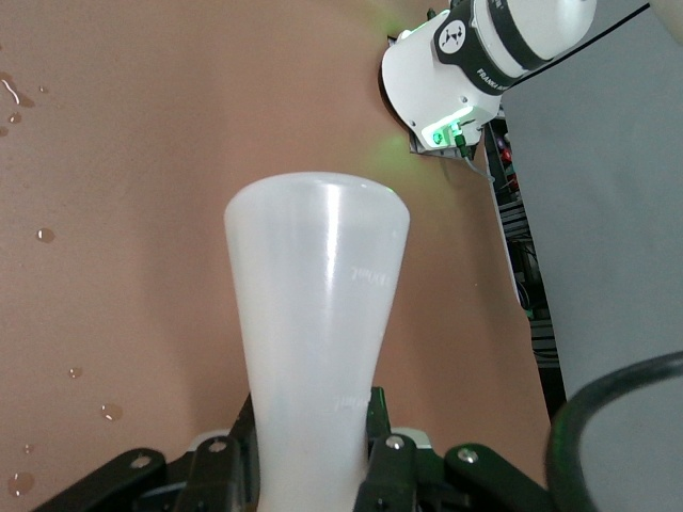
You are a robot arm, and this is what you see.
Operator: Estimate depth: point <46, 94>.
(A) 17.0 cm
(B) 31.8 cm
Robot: B
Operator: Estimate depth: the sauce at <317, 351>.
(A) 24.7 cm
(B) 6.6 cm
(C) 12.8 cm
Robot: C
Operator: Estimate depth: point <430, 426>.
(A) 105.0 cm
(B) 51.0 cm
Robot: B
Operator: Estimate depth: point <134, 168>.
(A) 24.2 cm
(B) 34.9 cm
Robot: B
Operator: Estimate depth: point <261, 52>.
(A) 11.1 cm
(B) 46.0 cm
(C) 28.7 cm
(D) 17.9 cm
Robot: B
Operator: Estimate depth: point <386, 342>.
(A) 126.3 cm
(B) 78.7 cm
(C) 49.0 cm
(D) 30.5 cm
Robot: C
